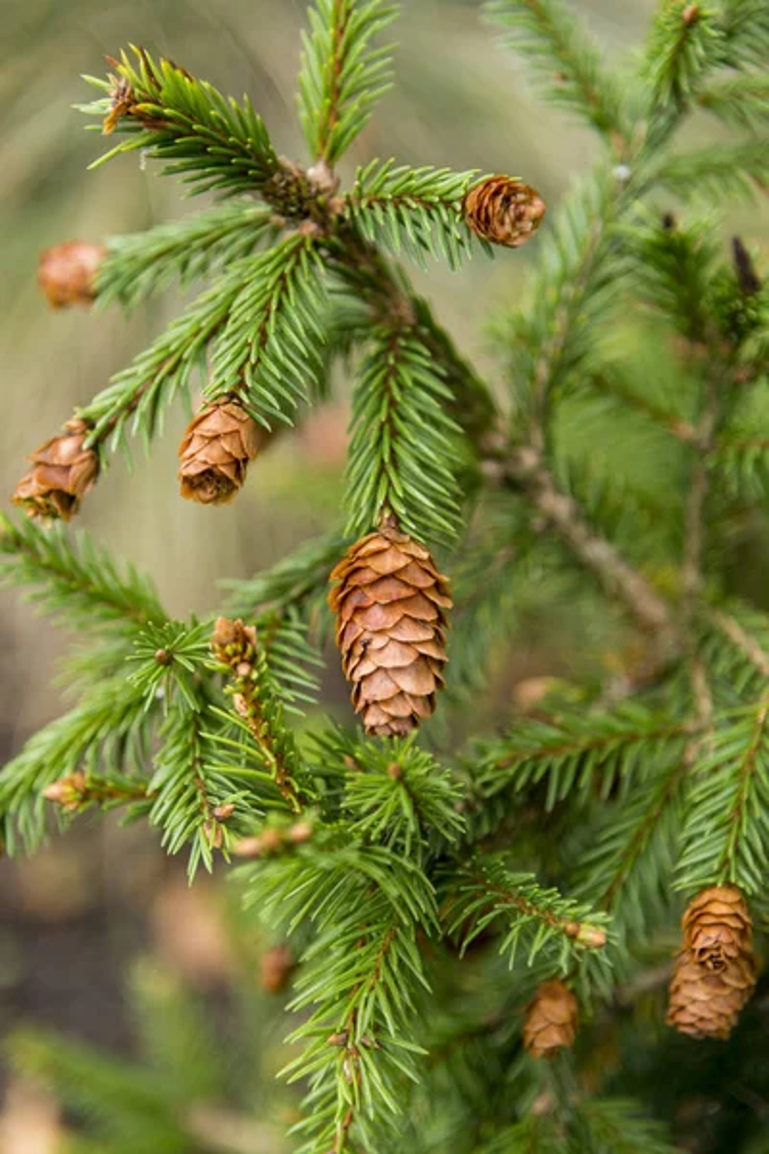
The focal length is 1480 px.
proximity winner the small pine cone at (391,629) vs the spot at (620,751): the small pine cone at (391,629)
the spruce branch at (402,443) camera depth: 345 mm
far object the spot at (587,878) vs the spot at (223,443): the spot at (587,878)
distance from camera to the spot at (329,231): 360 mm
